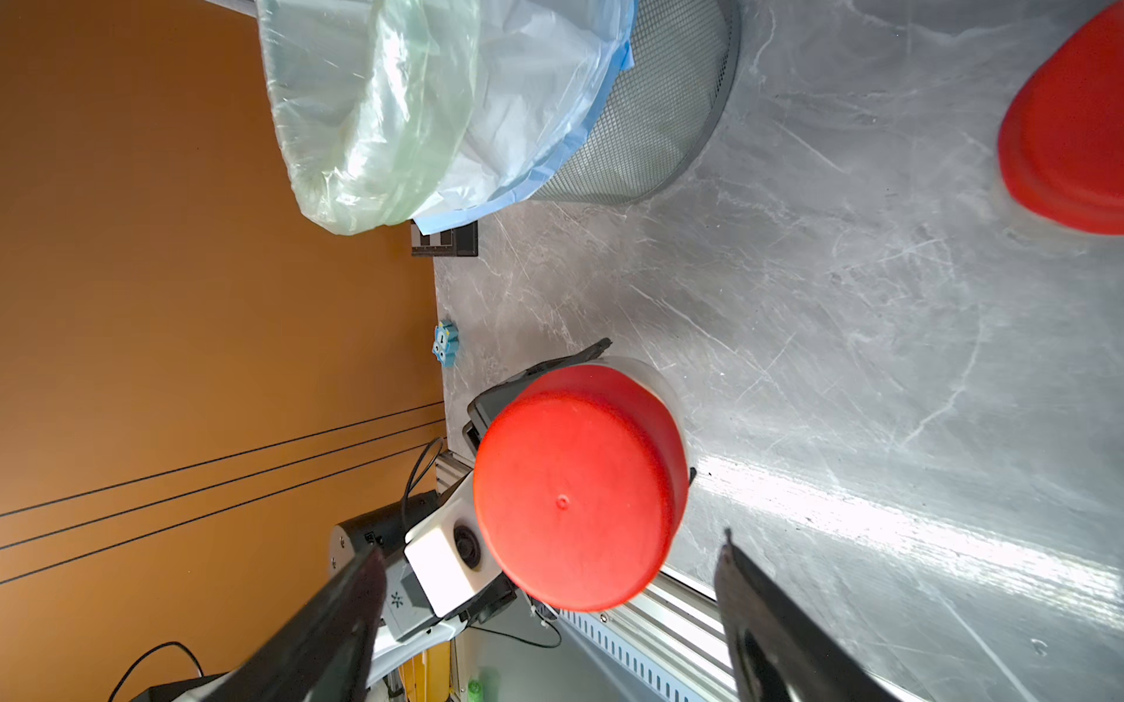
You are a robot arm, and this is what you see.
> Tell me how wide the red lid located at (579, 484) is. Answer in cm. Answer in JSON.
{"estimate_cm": 6.2}
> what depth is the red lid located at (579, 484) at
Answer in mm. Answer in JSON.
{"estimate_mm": 114}
